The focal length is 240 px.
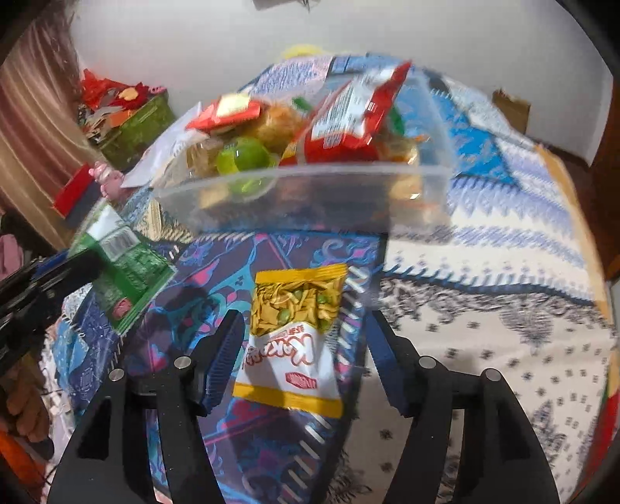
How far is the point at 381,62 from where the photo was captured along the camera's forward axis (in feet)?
1.159

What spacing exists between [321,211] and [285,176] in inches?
1.62

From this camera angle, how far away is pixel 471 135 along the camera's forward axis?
0.208m

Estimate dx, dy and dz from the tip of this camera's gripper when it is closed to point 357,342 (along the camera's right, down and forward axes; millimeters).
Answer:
(31, 14, 4)

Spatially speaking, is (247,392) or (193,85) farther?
(193,85)

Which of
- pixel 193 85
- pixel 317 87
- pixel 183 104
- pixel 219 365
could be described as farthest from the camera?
pixel 183 104

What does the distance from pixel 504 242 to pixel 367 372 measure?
0.144m

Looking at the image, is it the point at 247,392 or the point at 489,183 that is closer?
the point at 247,392

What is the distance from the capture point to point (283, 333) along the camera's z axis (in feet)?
0.449

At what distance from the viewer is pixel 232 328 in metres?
0.095

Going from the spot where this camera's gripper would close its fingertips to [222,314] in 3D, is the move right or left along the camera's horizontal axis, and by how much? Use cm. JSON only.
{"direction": "left", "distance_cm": 6.2}

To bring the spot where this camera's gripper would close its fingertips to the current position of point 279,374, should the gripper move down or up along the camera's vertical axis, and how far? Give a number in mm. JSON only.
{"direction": "down", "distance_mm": 32}

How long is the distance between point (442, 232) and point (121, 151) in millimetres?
1743

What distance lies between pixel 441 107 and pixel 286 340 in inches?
13.69

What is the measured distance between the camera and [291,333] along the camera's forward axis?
0.440 ft

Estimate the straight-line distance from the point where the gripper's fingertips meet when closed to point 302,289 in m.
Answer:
0.023

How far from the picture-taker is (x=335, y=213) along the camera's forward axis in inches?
6.78

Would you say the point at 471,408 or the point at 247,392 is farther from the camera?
the point at 247,392

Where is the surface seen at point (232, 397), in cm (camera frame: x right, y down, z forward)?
(-4.5, 8.9, 12.8)

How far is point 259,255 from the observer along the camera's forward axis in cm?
19.7

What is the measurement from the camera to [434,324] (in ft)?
0.406

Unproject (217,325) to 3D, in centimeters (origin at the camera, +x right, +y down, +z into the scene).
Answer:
(-6.4, 5.1, 16.7)

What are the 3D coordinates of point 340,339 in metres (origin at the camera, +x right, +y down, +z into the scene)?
(0.023, 0.049, 0.137)

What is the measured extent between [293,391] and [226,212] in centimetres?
15.6

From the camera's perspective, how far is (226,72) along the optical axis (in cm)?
106.9

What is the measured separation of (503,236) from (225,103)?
0.282 m

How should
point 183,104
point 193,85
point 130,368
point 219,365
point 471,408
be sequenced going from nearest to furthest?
point 471,408 < point 219,365 < point 130,368 < point 193,85 < point 183,104
